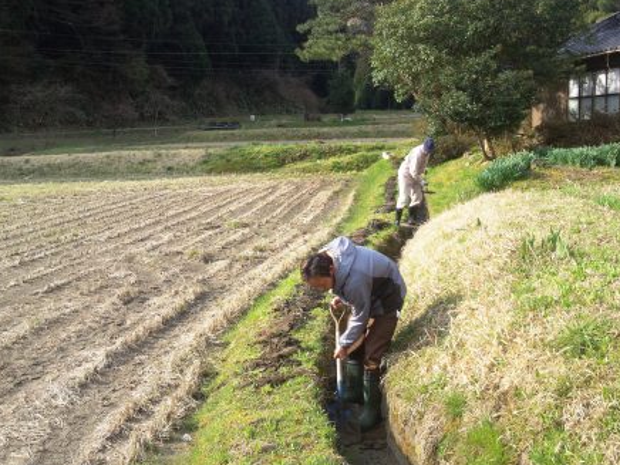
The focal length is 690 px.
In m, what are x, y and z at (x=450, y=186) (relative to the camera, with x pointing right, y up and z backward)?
(2.71, 0.88, -13.44)

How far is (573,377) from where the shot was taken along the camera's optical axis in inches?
154

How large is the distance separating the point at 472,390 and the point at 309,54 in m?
25.7

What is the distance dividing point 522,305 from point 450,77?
382 inches

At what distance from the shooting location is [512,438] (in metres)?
3.87

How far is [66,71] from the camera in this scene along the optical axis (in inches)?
1762

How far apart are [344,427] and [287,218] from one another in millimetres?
8831

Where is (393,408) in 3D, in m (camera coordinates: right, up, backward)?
(0.61, -1.28, -5.07)

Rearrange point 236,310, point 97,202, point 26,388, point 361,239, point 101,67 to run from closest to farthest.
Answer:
point 26,388 → point 236,310 → point 361,239 → point 97,202 → point 101,67

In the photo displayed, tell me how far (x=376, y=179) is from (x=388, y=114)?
31.7m

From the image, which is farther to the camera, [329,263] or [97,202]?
[97,202]

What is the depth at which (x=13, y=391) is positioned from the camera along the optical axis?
5464 mm

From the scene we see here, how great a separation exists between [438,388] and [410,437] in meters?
0.38

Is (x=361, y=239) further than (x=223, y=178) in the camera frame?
No

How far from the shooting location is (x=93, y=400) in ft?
17.5

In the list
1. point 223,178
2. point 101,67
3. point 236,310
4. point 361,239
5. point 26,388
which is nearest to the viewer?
point 26,388

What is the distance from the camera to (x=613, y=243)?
18.4ft

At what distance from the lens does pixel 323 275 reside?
476 centimetres

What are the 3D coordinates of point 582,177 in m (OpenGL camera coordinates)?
(4.01, 0.82, -10.24)

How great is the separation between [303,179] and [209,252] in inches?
438

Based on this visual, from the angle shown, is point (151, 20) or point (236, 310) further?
point (151, 20)

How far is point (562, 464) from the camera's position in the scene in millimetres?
3520

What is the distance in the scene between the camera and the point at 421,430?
177 inches
